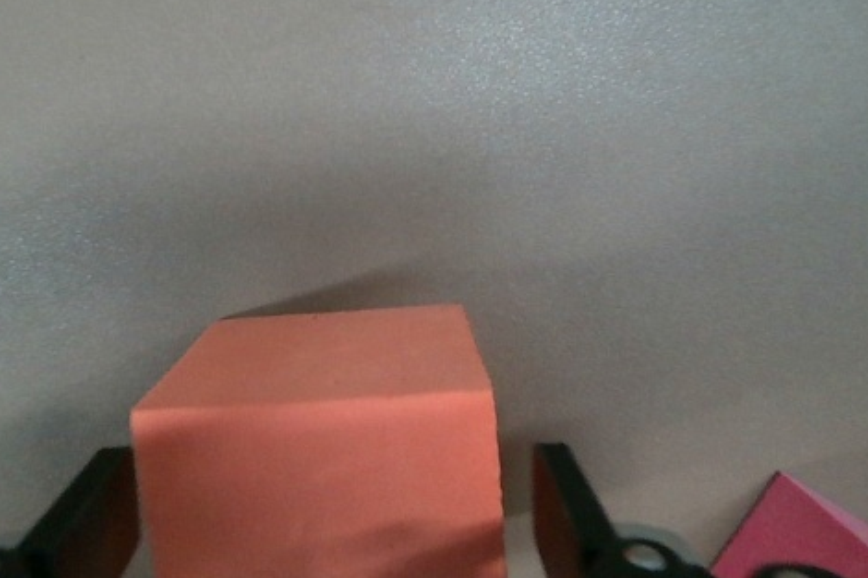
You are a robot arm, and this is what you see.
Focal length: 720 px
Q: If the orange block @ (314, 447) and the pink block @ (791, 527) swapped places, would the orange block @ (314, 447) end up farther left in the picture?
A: no
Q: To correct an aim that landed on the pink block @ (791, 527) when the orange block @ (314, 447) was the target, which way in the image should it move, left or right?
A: left
